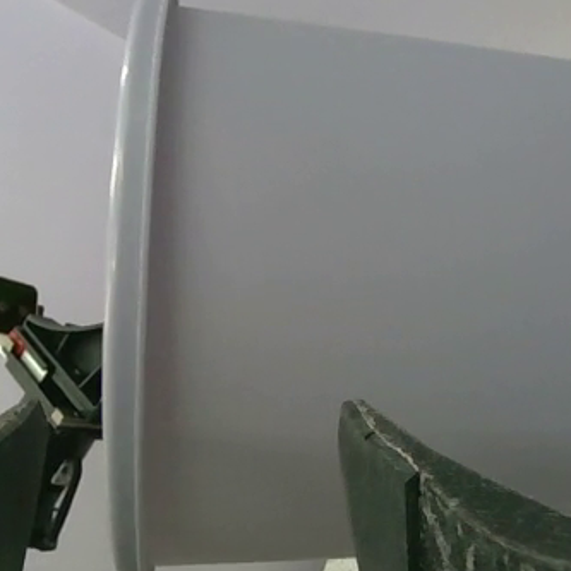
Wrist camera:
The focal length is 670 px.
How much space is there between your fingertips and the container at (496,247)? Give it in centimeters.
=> 8.7 cm
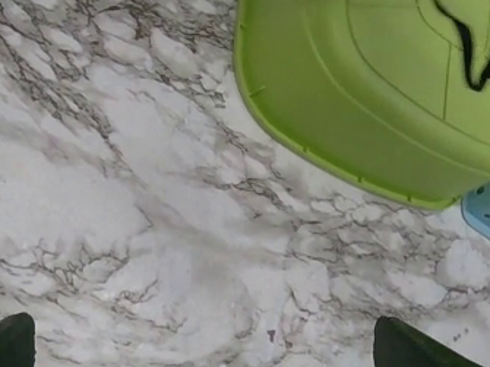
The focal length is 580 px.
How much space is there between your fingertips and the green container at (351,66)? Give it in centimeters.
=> 27.4 cm
